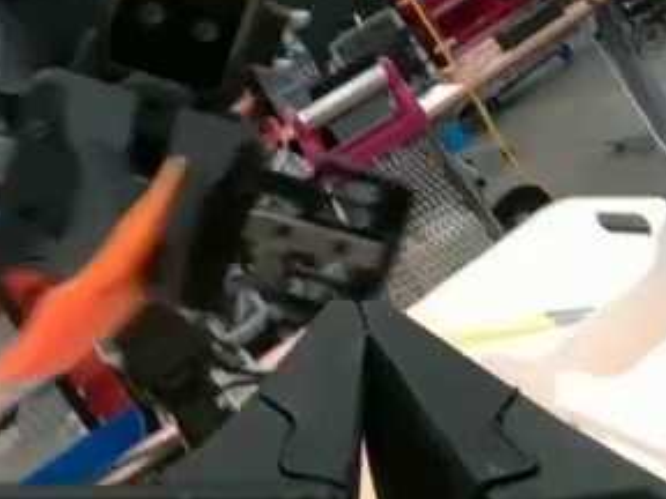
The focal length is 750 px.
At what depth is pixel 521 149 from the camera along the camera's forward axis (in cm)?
406.0

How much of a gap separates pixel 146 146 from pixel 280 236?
0.056 m

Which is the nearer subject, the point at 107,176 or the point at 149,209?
the point at 149,209

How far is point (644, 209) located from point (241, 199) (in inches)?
16.29

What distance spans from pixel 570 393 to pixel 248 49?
0.257m

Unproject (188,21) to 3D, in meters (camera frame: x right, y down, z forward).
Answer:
(-0.048, -0.075, 0.240)

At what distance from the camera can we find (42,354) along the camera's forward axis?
15.9 centimetres

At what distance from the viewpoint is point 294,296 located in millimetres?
266

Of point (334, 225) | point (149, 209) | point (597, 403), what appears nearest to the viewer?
point (149, 209)

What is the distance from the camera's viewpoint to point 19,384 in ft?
0.531

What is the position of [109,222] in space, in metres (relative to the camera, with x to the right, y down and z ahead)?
(-0.055, -0.007, 0.181)

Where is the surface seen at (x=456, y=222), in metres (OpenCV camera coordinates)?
(0.111, -0.025, 0.694)

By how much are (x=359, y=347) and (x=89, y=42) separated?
19.4 cm

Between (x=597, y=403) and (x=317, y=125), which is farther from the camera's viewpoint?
(x=317, y=125)

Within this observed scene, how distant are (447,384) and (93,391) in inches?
101.74

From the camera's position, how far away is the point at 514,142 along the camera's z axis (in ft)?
13.782

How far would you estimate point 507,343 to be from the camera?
529 millimetres

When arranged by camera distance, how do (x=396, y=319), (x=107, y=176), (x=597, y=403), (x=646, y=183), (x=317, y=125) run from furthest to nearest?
(x=646, y=183) > (x=317, y=125) > (x=597, y=403) > (x=107, y=176) > (x=396, y=319)

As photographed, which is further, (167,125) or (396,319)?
(167,125)

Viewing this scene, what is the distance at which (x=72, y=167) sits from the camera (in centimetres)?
20.8

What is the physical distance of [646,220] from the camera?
0.548 m

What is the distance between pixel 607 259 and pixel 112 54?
472mm

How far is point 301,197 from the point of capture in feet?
0.836
